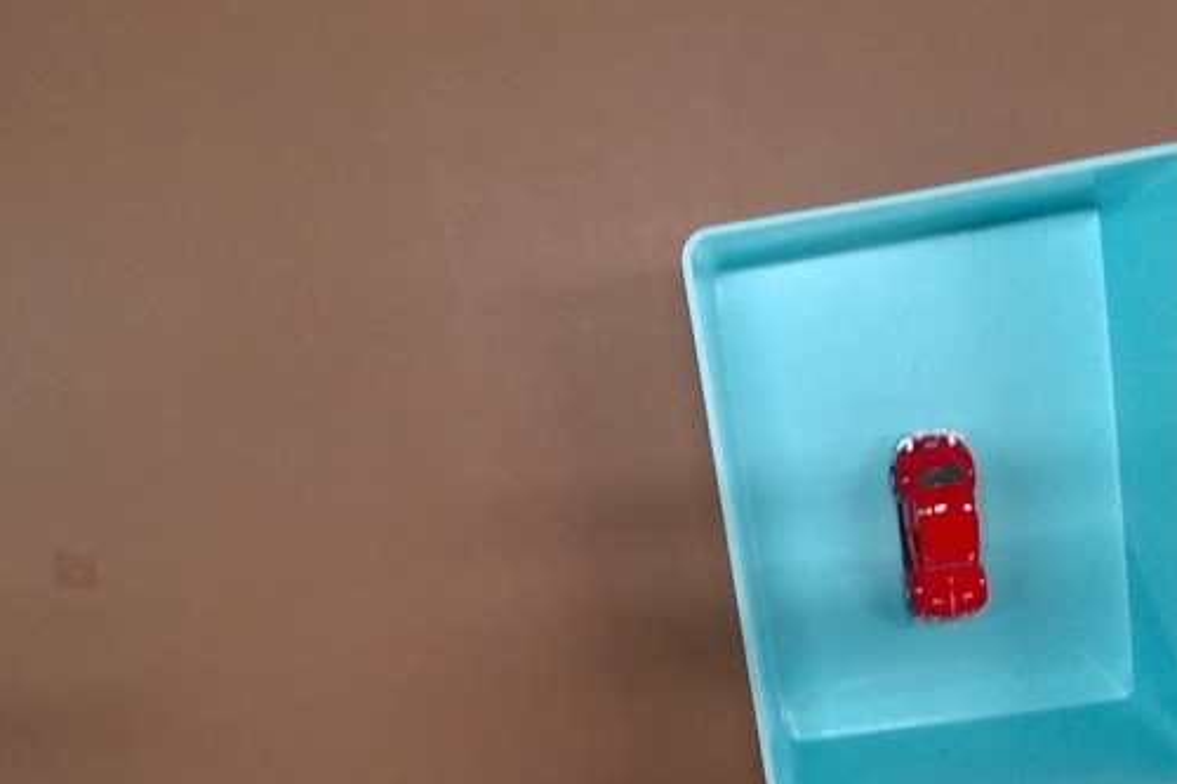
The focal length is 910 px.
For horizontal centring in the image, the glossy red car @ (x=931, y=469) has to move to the left.
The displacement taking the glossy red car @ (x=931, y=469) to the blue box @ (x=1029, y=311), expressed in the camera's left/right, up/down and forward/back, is 0.06 m to the right, 0.09 m up and 0.01 m forward.
